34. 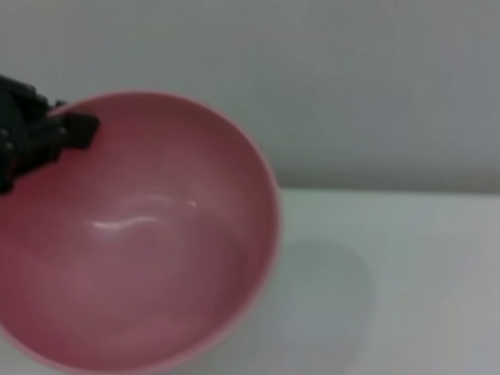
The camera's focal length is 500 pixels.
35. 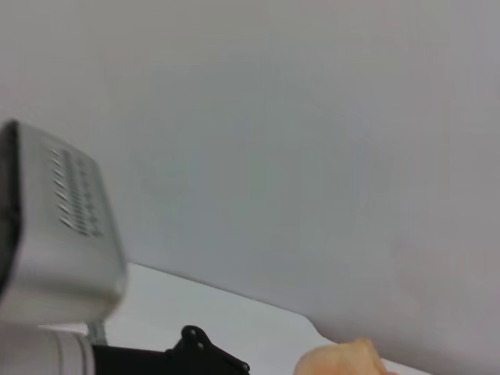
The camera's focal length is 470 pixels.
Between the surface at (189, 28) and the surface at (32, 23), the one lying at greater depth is the surface at (32, 23).
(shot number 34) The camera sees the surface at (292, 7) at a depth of 405 millimeters.
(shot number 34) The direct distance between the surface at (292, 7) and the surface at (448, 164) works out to 186 millimeters.
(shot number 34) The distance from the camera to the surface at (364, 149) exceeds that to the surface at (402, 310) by 99 millimeters.
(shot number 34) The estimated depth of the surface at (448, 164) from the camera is 434 millimeters.
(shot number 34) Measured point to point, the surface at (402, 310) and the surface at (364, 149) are 157 millimeters apart.
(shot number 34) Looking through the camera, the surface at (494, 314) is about 341 millimeters away.
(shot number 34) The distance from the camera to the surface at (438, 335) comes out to 341 millimeters.
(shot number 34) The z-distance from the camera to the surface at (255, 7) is 417 millimeters.
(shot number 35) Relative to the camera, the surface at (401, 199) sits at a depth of 446 millimeters.
